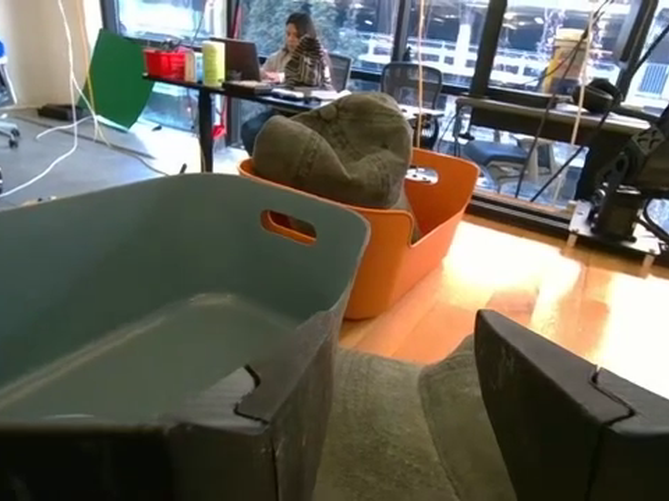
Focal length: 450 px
<question>The spot at (273, 24): less than 3 m from camera? Write 1 for yes and 0 for no.</question>
<answer>0</answer>
<question>hey which is further back, the spot at (410, 443) or the spot at (120, 164)</question>
<answer>spot at (120, 164)</answer>
<question>Tell me the distance from the camera to the spot at (131, 305). In m, please. Number only.</question>
<answer>0.38</answer>
<question>How much distance separates the camera from the spot at (223, 53), in m? Number only.</question>
<answer>2.58</answer>
